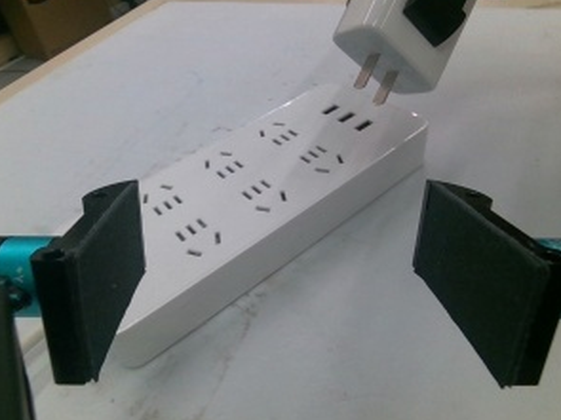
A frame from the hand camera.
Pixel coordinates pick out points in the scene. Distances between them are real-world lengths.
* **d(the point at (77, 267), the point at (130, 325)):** 11 cm.
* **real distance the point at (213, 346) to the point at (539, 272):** 15 cm.
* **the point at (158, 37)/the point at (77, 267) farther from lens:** The point at (158, 37).
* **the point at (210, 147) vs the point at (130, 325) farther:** The point at (210, 147).
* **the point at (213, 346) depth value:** 19 cm.
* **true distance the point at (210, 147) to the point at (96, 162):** 11 cm.
